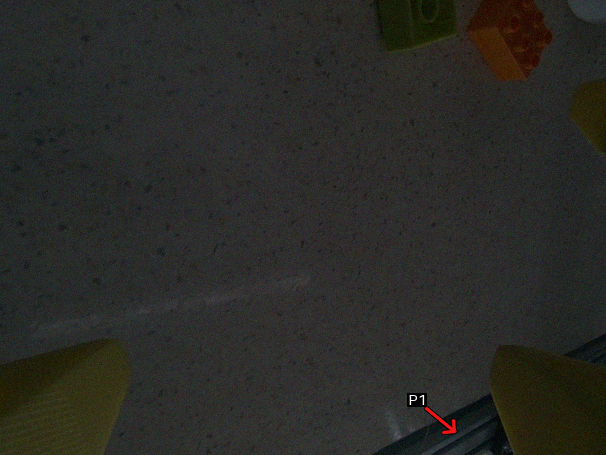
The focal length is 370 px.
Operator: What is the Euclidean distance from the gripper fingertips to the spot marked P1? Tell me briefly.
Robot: 34.6cm in a straight line.
